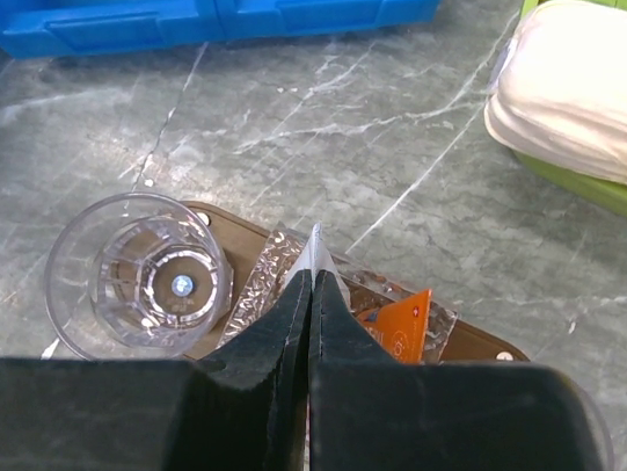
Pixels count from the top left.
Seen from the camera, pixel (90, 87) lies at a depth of 35.3 centimeters.
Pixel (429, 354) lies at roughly 21.5 centimeters from the camera.
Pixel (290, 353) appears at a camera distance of 8.3 centimeters.
